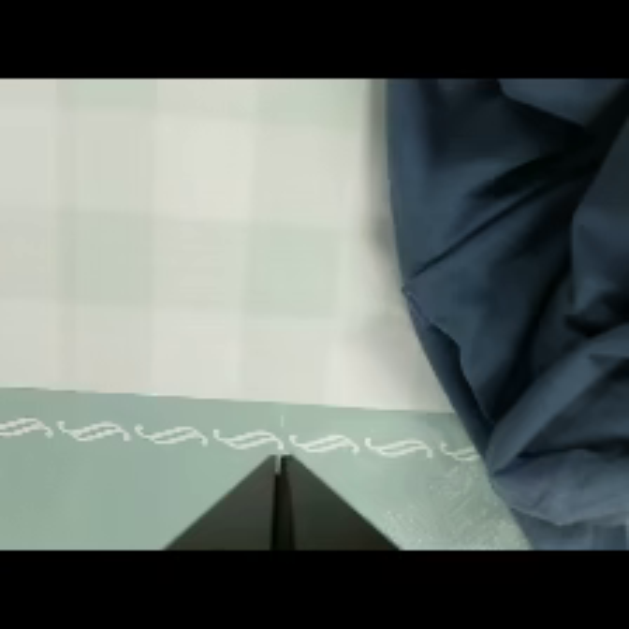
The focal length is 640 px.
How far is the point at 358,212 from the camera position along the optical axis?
281mm

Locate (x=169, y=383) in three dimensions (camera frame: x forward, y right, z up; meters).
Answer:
(0.299, -0.048, -0.016)

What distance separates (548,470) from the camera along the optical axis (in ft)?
0.847

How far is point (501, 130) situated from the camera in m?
0.255

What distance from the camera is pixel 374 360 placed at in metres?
0.302

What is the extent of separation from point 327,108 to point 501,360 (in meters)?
0.130

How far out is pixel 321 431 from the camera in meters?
0.311

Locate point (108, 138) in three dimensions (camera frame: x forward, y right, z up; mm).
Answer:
(266, -68, 87)

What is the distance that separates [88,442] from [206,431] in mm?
56

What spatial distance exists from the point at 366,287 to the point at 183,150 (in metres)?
0.099

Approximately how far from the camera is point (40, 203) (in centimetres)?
27.2

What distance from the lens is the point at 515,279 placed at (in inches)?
10.66

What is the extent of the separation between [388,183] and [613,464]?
5.76 inches

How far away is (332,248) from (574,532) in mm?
177

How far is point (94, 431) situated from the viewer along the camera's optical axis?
30.4 centimetres

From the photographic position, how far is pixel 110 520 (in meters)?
0.318

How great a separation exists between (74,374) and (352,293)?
0.132m

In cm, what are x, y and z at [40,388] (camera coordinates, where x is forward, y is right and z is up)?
(29.6, -10.7, -1.8)
